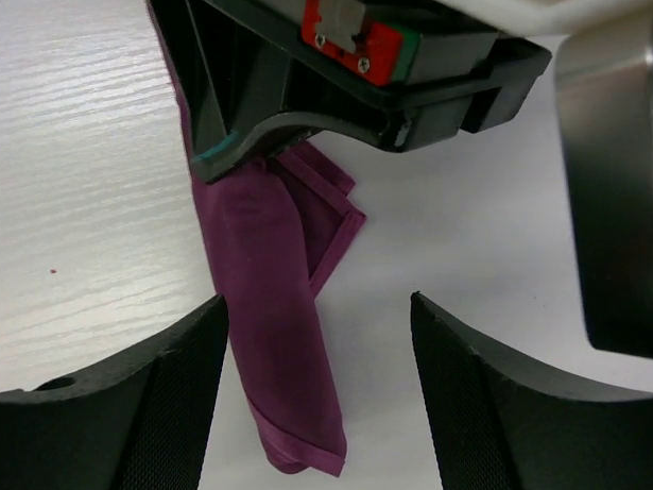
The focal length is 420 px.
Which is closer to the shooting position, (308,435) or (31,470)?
(31,470)

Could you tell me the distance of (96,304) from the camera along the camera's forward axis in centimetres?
18.4

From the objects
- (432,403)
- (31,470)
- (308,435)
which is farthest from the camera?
(308,435)

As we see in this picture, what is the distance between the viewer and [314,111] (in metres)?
0.094

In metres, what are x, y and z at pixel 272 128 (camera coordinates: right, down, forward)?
(-0.015, -0.031, 0.111)

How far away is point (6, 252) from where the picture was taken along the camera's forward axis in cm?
17.5

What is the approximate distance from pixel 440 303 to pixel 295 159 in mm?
103

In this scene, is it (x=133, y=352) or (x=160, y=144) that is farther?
(x=160, y=144)

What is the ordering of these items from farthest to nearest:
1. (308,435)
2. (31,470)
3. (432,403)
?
(308,435) > (432,403) > (31,470)

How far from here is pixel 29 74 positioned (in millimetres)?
169

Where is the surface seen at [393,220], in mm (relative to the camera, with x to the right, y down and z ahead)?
(33, -12, 205)

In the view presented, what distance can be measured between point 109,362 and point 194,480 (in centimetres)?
4.5

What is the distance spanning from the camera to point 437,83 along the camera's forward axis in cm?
7.3

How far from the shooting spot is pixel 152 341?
102 mm

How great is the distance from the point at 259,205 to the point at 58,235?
9.1 cm

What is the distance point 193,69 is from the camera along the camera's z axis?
0.473ft

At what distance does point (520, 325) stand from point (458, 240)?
0.061 metres

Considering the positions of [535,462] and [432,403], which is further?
[432,403]

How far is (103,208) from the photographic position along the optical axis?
0.180 meters

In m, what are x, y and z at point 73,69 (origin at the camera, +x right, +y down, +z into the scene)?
(-0.106, -0.074, 0.172)

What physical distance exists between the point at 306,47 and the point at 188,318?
8.4cm

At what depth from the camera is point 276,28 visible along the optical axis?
0.077 metres

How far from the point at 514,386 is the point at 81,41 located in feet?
0.659
